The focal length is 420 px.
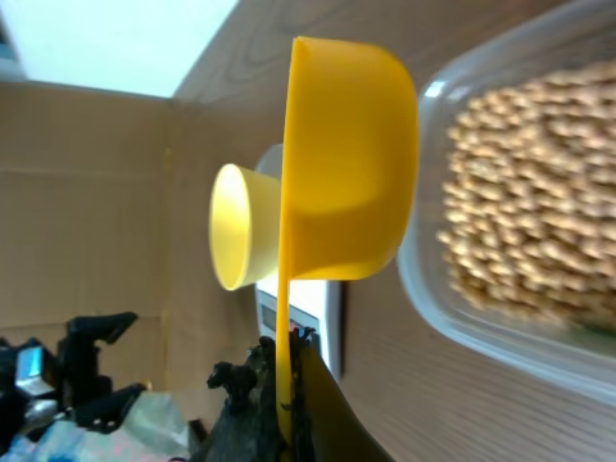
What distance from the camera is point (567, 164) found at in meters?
0.159

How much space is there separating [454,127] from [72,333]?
0.507 metres

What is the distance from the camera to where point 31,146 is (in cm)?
94.6

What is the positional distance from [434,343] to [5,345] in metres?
0.503

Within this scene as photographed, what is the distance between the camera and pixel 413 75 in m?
0.297

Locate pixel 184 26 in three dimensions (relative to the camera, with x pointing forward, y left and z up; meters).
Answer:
(0.695, 0.213, 0.352)

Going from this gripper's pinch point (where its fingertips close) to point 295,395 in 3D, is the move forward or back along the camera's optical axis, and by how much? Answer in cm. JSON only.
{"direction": "back", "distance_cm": 2.1}

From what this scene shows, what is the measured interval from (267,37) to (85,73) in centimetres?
63.0

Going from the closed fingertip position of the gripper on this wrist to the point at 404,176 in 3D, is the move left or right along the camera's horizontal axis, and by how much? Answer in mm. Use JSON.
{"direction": "right", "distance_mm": 32}

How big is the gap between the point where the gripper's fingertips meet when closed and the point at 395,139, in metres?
0.064

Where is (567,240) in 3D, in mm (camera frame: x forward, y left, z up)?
(156, -92, -3)

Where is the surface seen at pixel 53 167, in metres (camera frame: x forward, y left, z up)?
(0.969, 0.628, 0.157)

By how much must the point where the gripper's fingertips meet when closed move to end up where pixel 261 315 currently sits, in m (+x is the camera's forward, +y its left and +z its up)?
(0.393, 0.047, -0.064)

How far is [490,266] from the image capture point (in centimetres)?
17.8

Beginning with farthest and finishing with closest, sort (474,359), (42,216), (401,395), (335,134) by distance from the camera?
1. (42,216)
2. (401,395)
3. (474,359)
4. (335,134)

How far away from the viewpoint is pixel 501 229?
0.579 ft

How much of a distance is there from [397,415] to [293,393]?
26.6 centimetres

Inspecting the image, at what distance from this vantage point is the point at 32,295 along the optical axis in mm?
963

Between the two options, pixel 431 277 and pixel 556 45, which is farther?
pixel 431 277

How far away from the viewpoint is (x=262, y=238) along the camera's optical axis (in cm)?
34.8

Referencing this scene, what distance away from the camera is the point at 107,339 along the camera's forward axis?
0.542 meters

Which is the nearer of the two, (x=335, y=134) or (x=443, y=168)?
(x=335, y=134)

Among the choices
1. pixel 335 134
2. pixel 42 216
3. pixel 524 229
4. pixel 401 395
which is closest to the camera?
pixel 335 134

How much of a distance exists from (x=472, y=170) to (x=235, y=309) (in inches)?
19.15

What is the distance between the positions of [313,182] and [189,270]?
83.2 cm

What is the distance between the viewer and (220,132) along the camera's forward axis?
2.254 feet

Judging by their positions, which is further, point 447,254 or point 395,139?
point 447,254
